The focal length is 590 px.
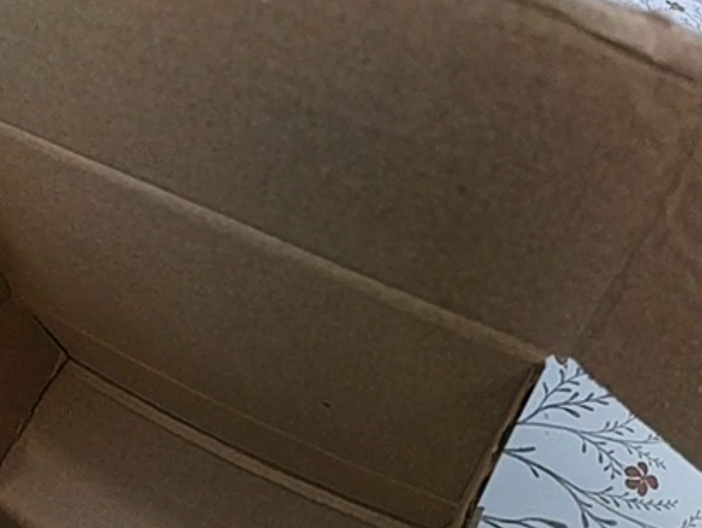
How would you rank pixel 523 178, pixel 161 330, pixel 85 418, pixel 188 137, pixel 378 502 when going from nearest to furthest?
1. pixel 523 178
2. pixel 188 137
3. pixel 161 330
4. pixel 378 502
5. pixel 85 418

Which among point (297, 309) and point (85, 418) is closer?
point (297, 309)

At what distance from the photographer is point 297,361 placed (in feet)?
0.394

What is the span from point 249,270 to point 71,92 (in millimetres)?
42

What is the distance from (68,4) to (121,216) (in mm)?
47

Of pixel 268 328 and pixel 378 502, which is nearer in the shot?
pixel 268 328

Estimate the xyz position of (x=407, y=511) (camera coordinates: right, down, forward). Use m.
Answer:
(0.016, 0.077, 0.172)

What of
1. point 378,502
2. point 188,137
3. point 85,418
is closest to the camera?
point 188,137

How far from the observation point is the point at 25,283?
175 millimetres

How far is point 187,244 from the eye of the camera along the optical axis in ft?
0.339

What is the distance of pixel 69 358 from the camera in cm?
22.5

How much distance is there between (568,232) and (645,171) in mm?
13

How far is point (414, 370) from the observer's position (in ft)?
0.328

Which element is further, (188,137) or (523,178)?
(188,137)

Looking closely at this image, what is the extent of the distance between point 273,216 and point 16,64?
53 millimetres

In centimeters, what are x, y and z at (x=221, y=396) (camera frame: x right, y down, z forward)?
(-3.8, 3.7, 16.4)

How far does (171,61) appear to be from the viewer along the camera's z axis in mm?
68

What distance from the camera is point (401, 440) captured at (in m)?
0.129

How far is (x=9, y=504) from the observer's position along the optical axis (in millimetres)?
190

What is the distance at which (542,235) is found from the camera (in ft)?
0.202

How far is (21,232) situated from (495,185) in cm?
13.3

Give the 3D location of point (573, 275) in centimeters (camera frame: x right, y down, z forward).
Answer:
(2.5, 0.1, 6.4)

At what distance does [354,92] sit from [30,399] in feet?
0.690
